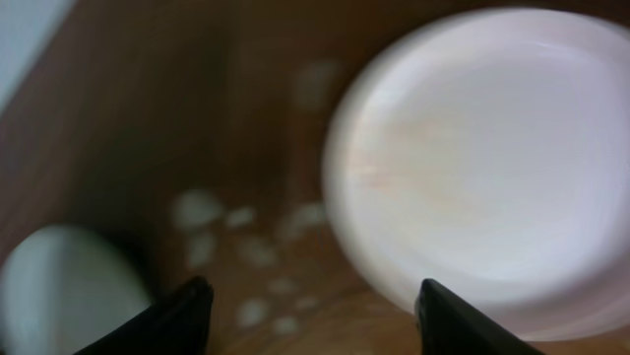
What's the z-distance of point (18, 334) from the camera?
330 millimeters.
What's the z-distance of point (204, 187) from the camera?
282 millimeters.
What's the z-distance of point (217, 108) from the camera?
276 millimeters.
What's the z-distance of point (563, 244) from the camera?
187 millimeters.
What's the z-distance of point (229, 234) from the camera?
272 millimeters.
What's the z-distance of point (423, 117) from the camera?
212 millimeters.
